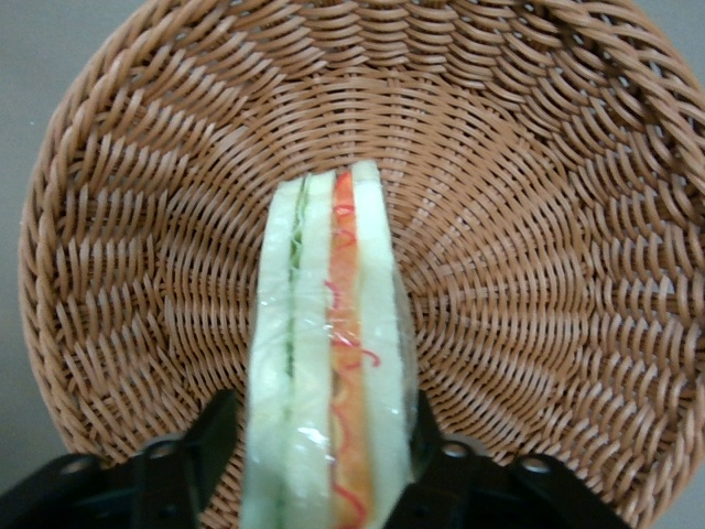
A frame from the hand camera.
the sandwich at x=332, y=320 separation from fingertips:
4 centimetres
